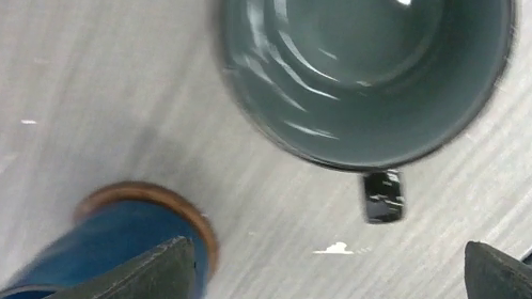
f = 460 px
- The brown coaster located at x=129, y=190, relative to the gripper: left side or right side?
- Left.
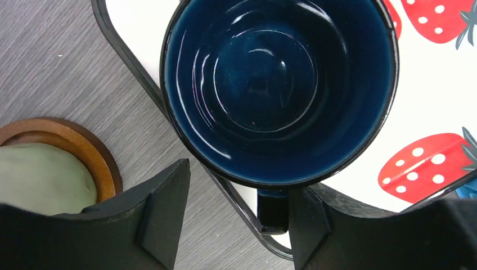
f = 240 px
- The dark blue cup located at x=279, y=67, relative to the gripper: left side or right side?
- Right.
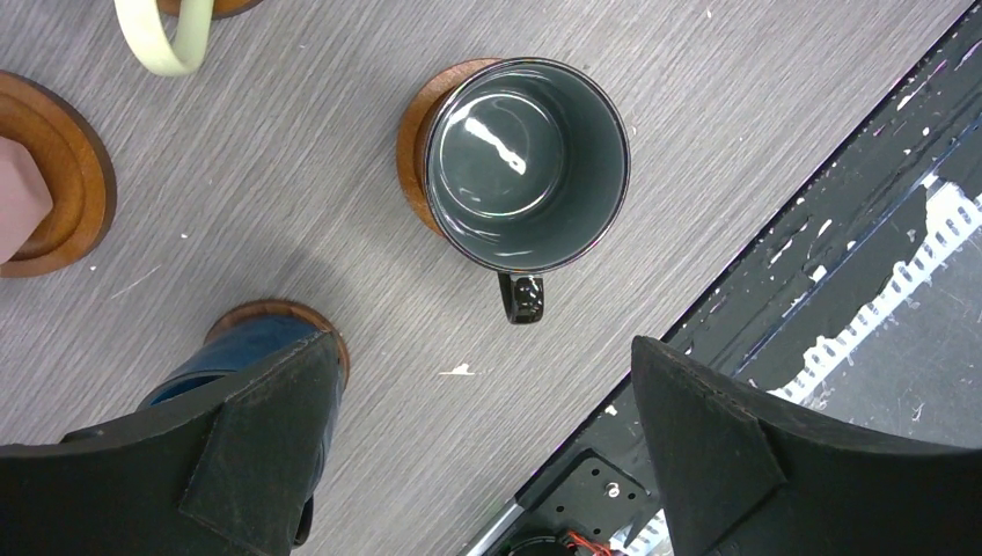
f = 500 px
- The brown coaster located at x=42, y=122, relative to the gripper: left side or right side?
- Left.
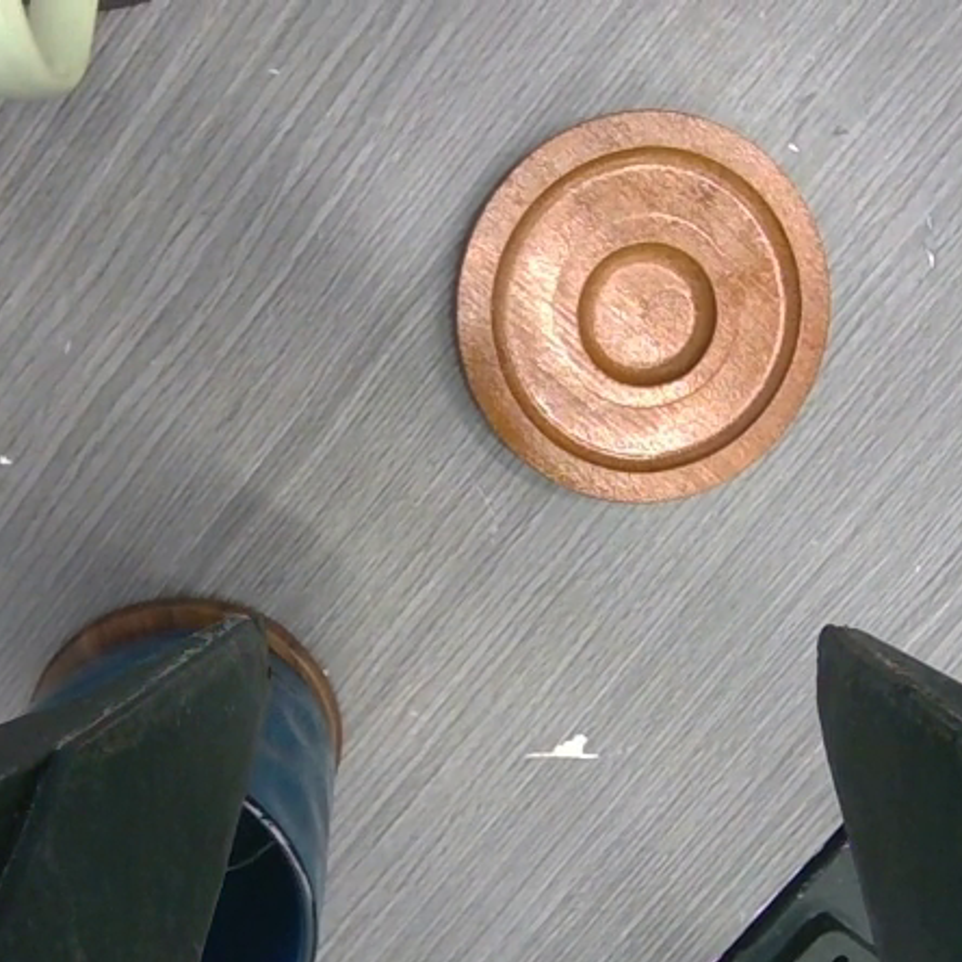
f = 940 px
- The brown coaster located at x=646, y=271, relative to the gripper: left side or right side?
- Right.
